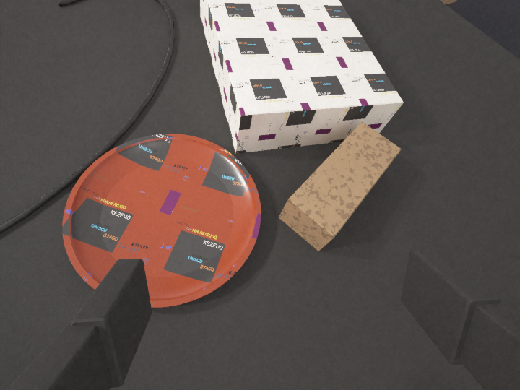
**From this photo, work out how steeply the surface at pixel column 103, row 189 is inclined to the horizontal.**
Roughly 22 degrees

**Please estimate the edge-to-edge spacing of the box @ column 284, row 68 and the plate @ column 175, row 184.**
Roughly 0.4 inches

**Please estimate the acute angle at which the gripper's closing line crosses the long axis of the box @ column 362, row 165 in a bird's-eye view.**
Roughly 46 degrees

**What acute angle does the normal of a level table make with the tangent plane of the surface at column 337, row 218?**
Roughly 90 degrees

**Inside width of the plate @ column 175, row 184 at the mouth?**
Roughly 5.1 inches

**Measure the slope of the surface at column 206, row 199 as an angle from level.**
Roughly 0 degrees

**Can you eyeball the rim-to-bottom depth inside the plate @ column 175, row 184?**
Roughly 0.4 inches

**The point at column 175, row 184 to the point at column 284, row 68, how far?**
Roughly 5.3 inches

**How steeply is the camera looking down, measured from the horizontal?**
Roughly 60 degrees

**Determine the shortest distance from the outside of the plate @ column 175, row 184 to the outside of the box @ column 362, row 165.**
Roughly 0.6 inches

